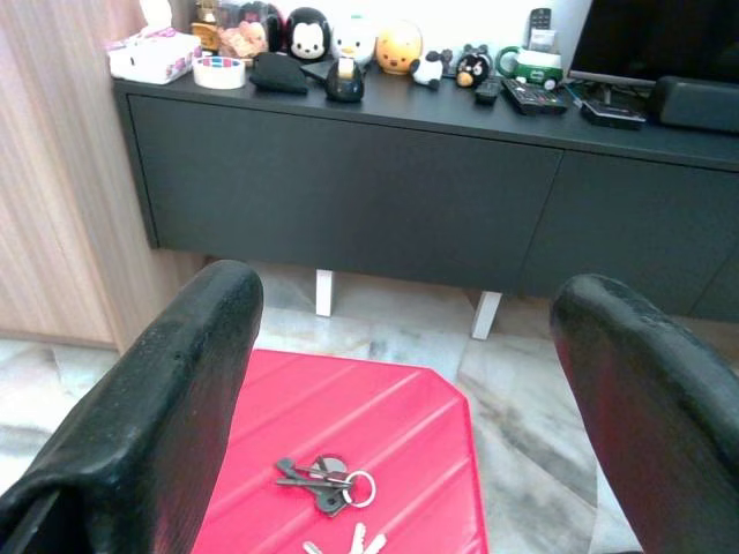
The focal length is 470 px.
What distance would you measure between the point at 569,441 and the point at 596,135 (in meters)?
0.620

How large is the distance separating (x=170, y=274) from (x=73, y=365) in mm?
279

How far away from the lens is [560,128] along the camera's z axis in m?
0.858

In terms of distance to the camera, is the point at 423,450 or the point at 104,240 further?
the point at 104,240

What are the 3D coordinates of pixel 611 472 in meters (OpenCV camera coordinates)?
(0.043, 0.035, 0.083)

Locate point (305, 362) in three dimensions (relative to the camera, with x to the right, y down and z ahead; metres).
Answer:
(-0.069, 0.096, 0.505)

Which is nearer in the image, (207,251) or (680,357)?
(680,357)

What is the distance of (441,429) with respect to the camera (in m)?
0.452

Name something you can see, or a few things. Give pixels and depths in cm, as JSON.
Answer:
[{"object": "keys", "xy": [329, 485], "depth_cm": 38.1}]

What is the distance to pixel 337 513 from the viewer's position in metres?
0.369

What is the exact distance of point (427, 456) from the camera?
426mm

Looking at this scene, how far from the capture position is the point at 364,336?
3.898 feet

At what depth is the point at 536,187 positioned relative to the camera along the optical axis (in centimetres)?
86.8

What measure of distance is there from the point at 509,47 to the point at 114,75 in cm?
83.1

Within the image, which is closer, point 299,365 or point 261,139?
point 299,365

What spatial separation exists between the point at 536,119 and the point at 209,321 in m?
0.929

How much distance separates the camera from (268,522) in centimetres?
36.3

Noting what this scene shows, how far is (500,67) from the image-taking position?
110.4 centimetres
